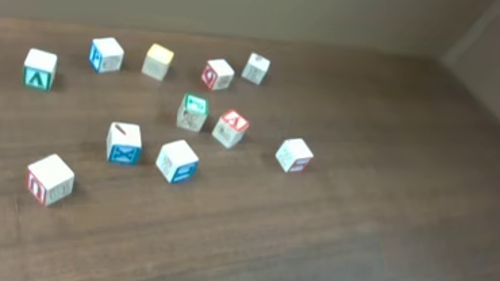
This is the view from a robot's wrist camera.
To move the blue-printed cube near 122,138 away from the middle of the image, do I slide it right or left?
left
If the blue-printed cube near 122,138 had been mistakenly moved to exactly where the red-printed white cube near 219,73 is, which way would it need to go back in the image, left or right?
left
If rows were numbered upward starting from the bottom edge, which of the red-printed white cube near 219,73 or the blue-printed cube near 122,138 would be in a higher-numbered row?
the red-printed white cube
